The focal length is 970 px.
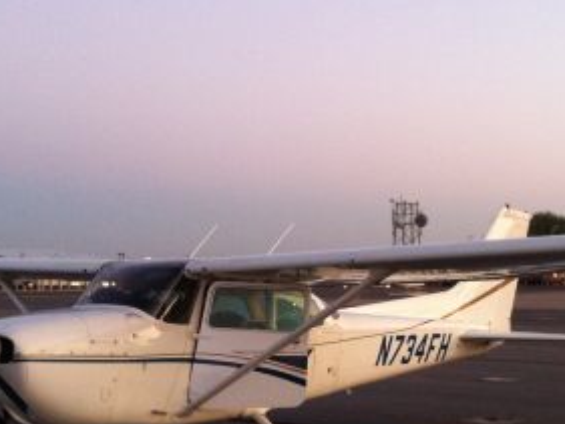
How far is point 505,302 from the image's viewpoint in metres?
12.5

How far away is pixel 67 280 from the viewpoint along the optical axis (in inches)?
440

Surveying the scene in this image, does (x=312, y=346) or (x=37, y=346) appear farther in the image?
(x=312, y=346)

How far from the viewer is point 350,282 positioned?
9402 mm

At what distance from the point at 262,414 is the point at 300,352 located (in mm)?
749

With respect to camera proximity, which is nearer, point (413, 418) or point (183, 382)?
point (183, 382)

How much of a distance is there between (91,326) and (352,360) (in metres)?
3.30

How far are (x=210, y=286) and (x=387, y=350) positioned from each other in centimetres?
263

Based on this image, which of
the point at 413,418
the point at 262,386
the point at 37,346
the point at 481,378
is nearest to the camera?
the point at 37,346

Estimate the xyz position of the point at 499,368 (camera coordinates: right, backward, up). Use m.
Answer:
(4.46, -19.60, -3.22)

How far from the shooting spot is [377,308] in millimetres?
11228

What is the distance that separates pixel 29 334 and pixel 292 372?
109 inches

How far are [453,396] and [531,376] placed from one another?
3618 millimetres

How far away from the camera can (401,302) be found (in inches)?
449

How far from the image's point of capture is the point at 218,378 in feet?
28.2

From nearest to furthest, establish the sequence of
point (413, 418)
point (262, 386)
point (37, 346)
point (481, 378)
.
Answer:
point (37, 346) → point (262, 386) → point (413, 418) → point (481, 378)

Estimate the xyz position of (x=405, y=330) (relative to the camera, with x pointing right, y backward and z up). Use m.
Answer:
(1.38, -10.80, -1.33)

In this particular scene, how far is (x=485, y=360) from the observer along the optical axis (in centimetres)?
2133

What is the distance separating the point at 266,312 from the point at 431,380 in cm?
896

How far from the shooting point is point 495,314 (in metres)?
12.3

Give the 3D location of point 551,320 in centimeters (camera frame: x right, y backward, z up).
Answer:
(988, -3515, -399)

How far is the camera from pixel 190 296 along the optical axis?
8.64 m
